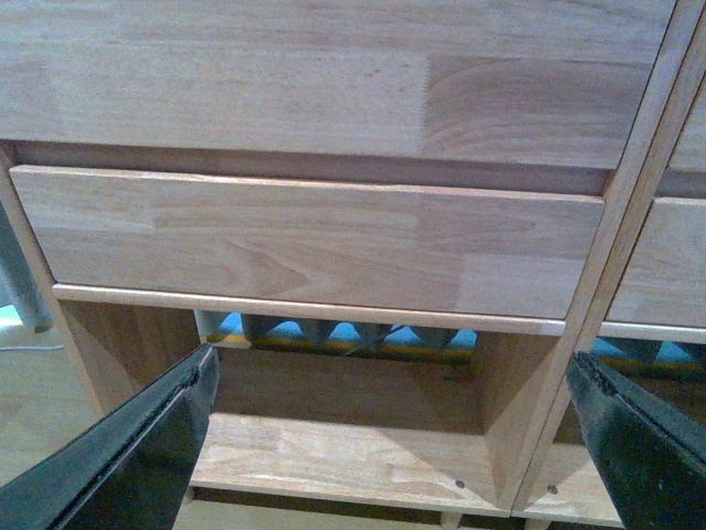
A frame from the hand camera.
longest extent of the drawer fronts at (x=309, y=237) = 54 cm
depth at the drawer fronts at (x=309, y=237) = 42 cm
